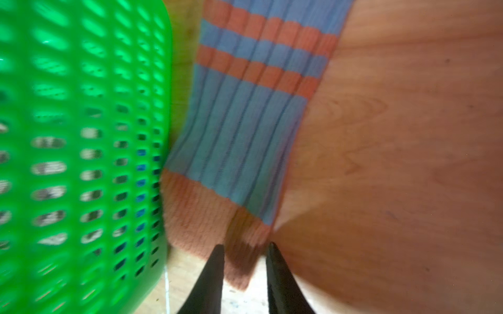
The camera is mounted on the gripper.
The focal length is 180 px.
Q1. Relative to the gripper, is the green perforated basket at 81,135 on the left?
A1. yes

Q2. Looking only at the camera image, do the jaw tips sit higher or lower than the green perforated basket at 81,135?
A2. lower

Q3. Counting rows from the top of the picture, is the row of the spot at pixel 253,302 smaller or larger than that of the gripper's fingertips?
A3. larger

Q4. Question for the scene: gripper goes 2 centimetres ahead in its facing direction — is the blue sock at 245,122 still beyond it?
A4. yes

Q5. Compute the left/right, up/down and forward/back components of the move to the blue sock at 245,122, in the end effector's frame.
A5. left: 0.2 centimetres; up: 5.9 centimetres; forward: 3.1 centimetres

